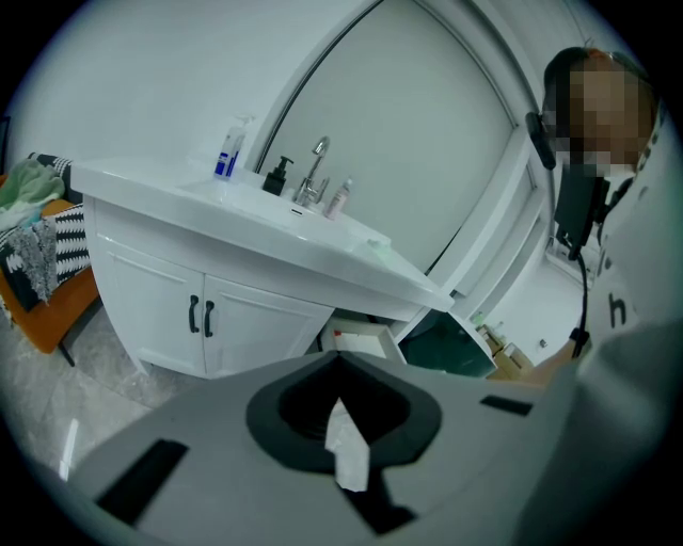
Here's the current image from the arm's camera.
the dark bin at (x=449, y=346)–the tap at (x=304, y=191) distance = 1.12 m
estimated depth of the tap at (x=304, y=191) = 0.56 m
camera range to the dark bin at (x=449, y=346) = 0.81 m
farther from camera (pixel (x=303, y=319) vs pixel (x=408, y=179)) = pixel (x=408, y=179)
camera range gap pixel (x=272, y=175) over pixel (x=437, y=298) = 0.08 m
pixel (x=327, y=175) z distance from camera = 0.77 m
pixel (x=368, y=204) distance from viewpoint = 0.92 m
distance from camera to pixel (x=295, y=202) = 0.58 m
